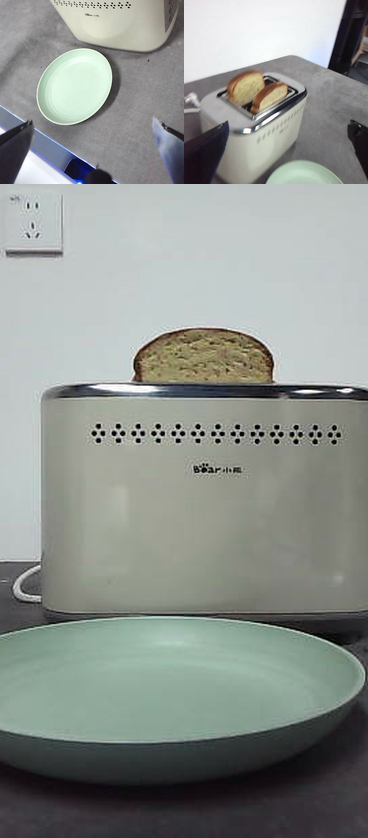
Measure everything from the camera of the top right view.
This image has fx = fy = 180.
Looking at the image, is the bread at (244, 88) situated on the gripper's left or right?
left

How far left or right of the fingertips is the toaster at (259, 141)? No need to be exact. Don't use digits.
six centimetres to the left

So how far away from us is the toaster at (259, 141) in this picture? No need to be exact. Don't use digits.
thirty-five centimetres

